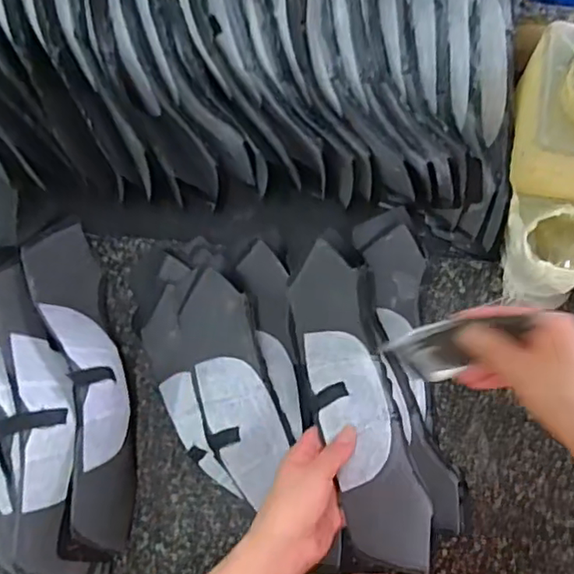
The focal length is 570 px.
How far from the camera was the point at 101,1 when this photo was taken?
51.7 cm

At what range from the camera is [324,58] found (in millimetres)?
509

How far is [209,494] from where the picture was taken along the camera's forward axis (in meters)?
0.566

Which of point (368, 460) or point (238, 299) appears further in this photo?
point (238, 299)

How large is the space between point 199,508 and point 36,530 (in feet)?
0.457

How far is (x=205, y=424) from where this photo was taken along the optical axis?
0.518m

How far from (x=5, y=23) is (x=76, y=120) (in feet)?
0.254

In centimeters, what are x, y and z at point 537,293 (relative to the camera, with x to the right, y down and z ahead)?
(25.1, 0.6, 54.4)

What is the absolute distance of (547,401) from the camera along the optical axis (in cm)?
36.6

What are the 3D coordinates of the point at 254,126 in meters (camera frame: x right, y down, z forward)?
(-0.023, -0.138, 0.559)

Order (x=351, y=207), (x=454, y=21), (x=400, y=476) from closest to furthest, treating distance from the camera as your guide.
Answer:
(x=400, y=476), (x=454, y=21), (x=351, y=207)

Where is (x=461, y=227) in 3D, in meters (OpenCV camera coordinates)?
(0.181, -0.059, 0.580)

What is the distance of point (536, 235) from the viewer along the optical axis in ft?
1.785

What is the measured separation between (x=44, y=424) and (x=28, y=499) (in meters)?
0.068

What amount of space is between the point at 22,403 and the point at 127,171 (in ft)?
0.741

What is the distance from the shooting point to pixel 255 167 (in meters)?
0.589

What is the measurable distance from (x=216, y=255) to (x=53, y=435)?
0.703 ft

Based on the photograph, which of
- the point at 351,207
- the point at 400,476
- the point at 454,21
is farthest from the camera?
the point at 351,207

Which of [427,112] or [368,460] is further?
[427,112]

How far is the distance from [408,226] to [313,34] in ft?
0.591

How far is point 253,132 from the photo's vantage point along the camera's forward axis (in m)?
0.563

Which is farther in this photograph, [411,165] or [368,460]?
[411,165]

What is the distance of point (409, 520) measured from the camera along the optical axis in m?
0.448
